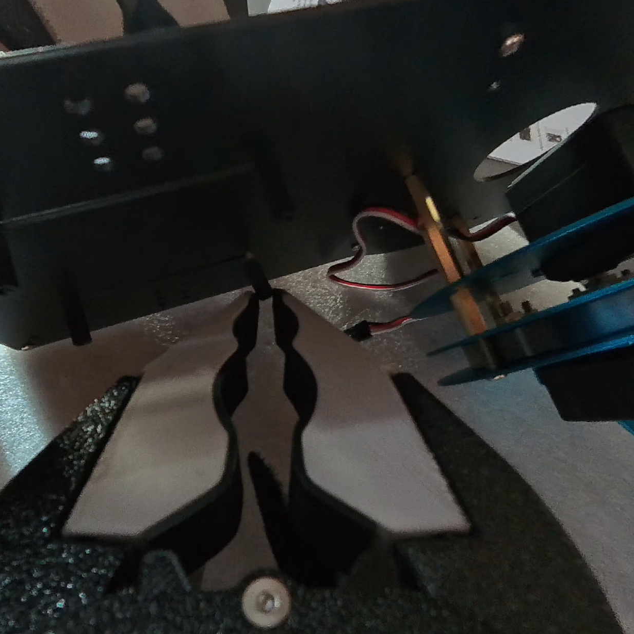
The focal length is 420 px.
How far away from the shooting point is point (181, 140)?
8.5 cm

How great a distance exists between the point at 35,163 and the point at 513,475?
0.342 feet

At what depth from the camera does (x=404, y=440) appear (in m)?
0.080

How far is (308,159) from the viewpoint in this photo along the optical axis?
0.111 meters

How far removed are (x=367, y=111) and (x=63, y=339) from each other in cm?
14.8

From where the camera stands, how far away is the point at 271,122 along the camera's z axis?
0.091 metres

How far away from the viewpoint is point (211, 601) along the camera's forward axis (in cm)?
4.9

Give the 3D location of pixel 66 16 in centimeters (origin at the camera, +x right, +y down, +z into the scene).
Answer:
(-7.8, -9.3, 12.5)

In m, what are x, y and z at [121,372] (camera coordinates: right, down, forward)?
(-0.084, 0.024, 0.165)

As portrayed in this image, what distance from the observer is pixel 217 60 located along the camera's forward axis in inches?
2.81

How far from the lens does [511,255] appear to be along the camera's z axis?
113 mm

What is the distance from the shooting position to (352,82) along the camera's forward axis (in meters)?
0.090

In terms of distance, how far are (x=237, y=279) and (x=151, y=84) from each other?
109 millimetres

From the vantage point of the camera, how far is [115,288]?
0.455ft

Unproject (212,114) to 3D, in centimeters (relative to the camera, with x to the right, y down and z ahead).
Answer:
(-2.1, -4.0, 8.3)
